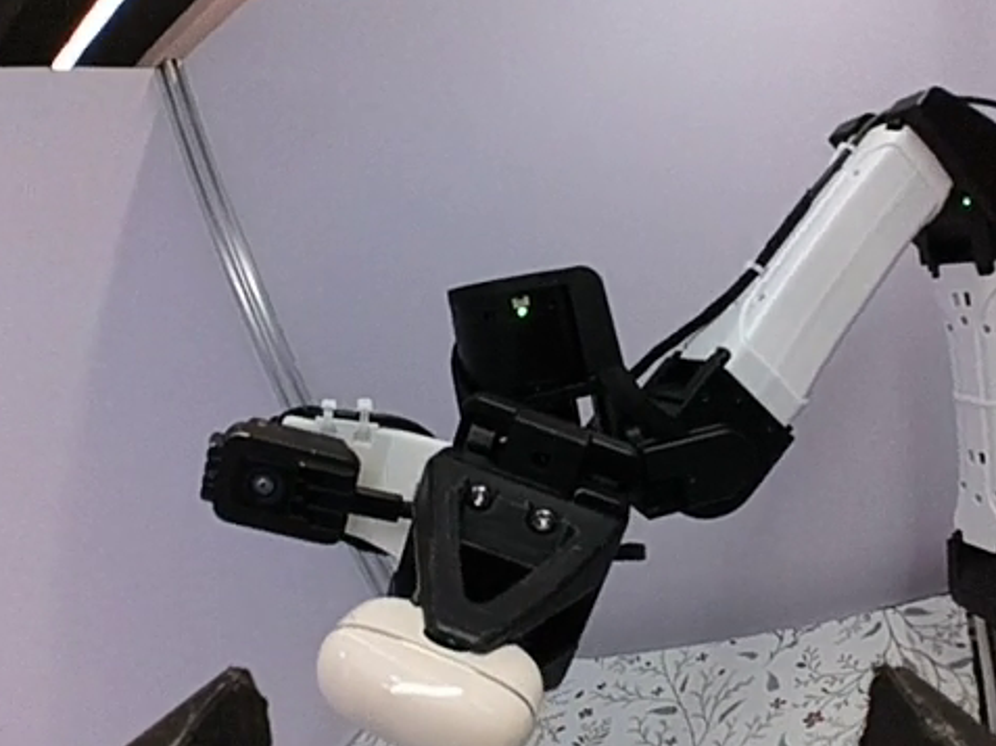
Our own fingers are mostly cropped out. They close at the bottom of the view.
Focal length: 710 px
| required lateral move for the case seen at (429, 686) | left |
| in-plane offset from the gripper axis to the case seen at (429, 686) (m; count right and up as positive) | [-0.03, -0.04] |
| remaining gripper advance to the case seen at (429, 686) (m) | 0.04 |
